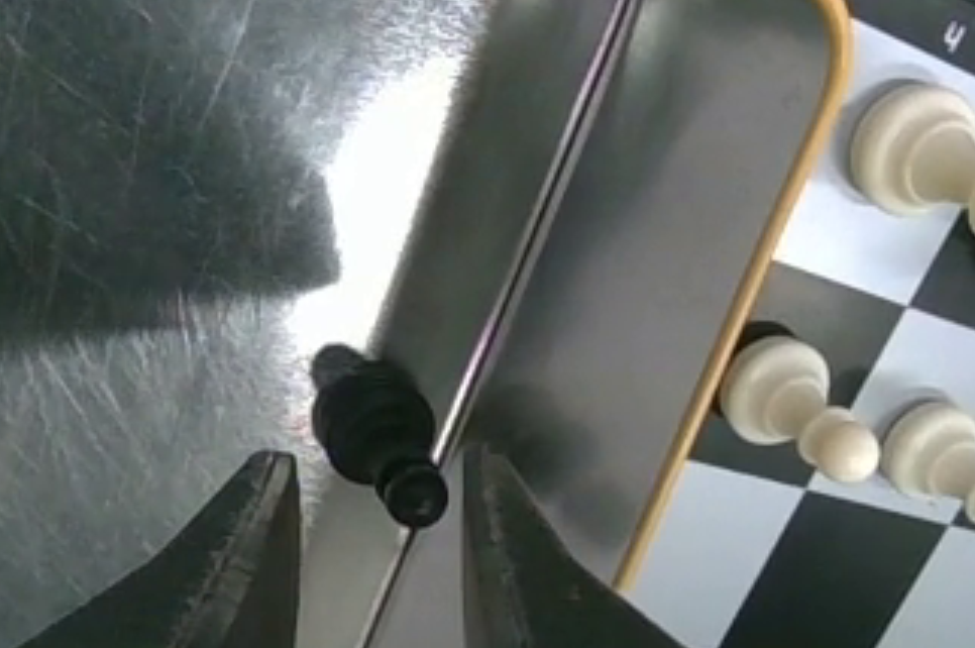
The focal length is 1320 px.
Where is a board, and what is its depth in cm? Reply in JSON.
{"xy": [834, 588], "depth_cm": 21.0}
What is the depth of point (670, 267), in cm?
15.3
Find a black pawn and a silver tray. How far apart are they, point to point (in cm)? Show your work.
Black pawn: at (370, 413), depth ≈ 16.8 cm
Silver tray: at (31, 59), depth ≈ 15.0 cm
Gap in the image plane ≈ 5.7 cm
Depth gap = 16.8 - 15.0 = 1.8 cm
Total distance = √(gap in the image plane² + depth gap²) = √(5.7² + 1.8²) = 6.0 cm
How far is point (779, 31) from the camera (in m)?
0.14
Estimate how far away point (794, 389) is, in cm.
17.9
